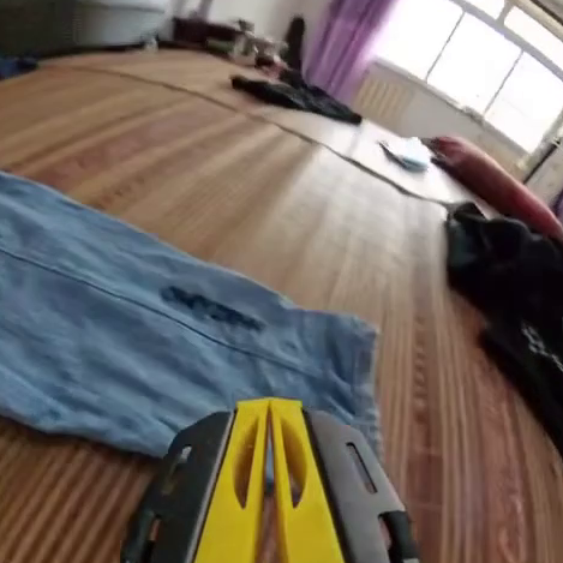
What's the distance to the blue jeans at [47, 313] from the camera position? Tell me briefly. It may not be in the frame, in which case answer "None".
Estimated at 23.4 cm.

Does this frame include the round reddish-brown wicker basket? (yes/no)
no

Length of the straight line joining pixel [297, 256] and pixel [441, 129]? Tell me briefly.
Around 382.2 cm, point to point.

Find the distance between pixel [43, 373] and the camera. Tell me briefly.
It's roughly 19.9 cm from the lens.

